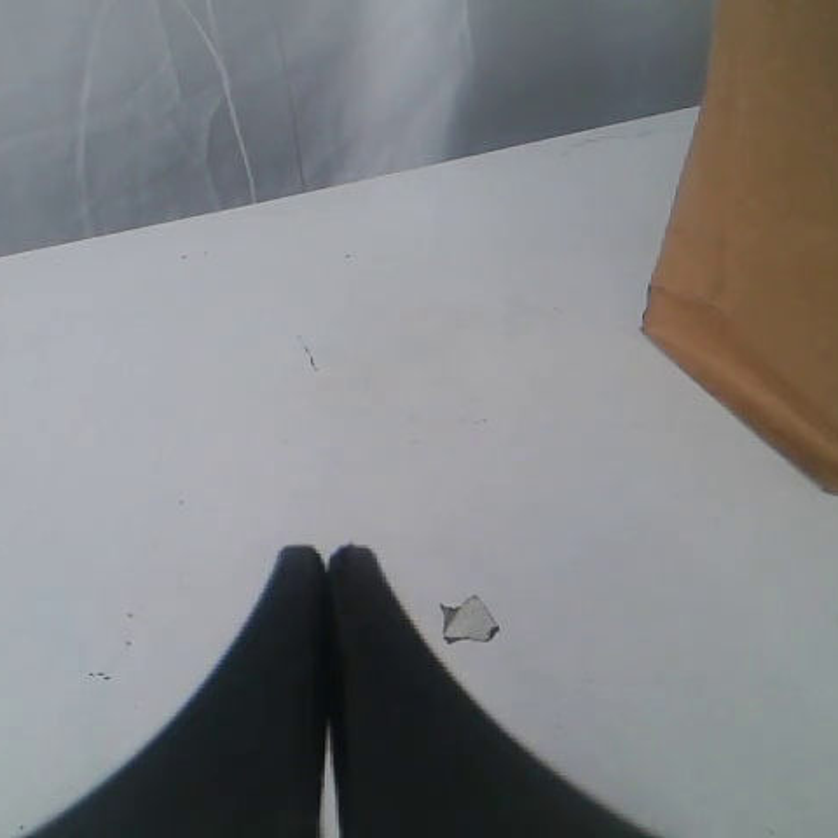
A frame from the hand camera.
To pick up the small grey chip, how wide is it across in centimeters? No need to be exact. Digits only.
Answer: 2
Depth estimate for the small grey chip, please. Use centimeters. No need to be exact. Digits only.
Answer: 33
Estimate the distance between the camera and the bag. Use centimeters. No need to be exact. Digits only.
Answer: 34
